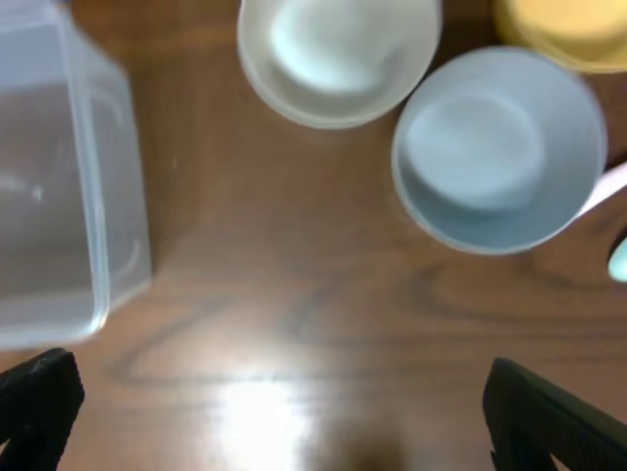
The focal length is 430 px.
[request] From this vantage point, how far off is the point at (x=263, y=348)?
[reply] 12.5 inches
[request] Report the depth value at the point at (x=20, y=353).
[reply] 12.6 inches
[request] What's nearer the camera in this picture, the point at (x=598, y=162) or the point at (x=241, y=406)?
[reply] The point at (x=598, y=162)
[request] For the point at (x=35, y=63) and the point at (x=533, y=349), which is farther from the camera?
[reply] The point at (x=533, y=349)
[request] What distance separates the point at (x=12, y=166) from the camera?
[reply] 12.0 inches
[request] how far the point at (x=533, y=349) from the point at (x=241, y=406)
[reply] 8.5 inches
